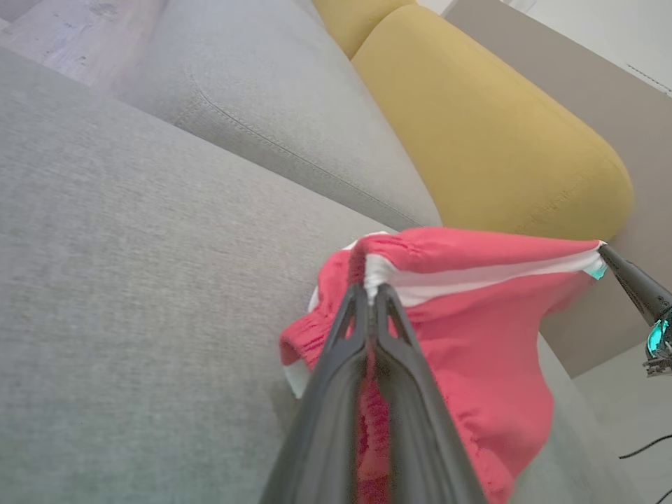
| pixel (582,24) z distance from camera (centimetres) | 127.5 |
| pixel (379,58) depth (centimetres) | 125.1 |
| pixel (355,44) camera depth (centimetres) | 143.2 |
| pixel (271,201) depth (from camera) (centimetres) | 27.4 |
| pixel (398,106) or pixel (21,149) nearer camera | pixel (21,149) |
